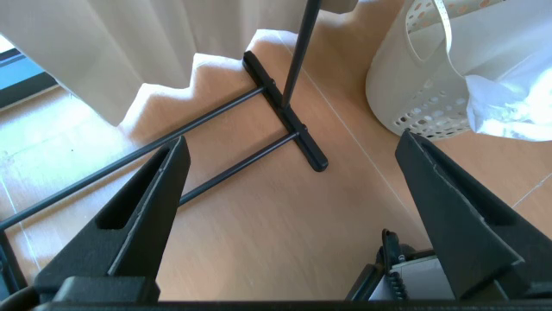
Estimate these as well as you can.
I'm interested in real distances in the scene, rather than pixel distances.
Give an estimate of the distance between the spot at pixel <399, 75> and the spot at pixel <373, 76>.
154 millimeters
Tell me how far into the scene the spot at pixel <232, 85> sits, measured from the camera.
876 millimeters
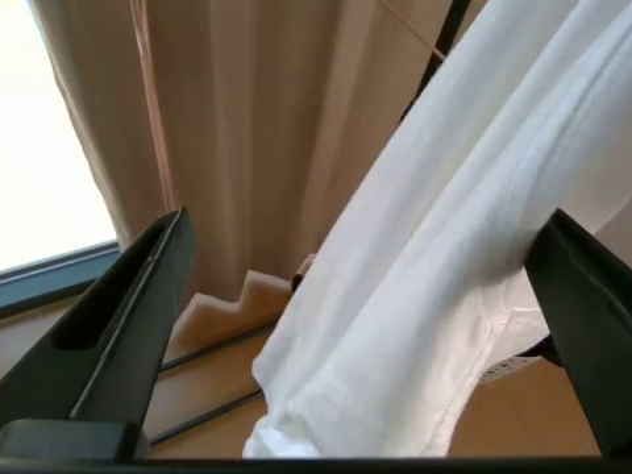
Give an estimate of the distance between the spot at pixel <158, 447> and the spot at pixel <13, 42>.
965 millimeters
Tell me how far into the scene the spot at pixel <13, 42> sits, measured from the camera.
781 millimeters
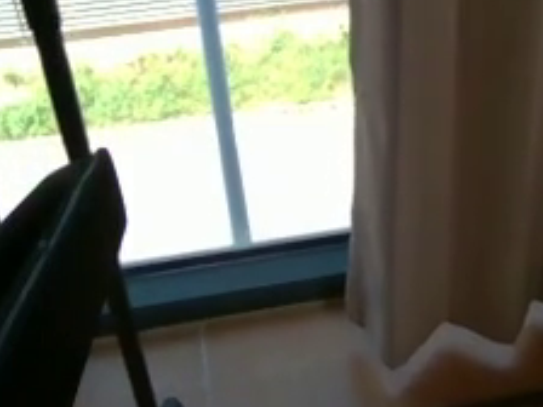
Give an estimate of the distance between the spot at pixel <507, 23> and the spot at pixel <296, 20>.
408 millimeters
Tell me how far into the scene the spot at pixel <246, 236> sits, measured from the camera.
1555 millimeters
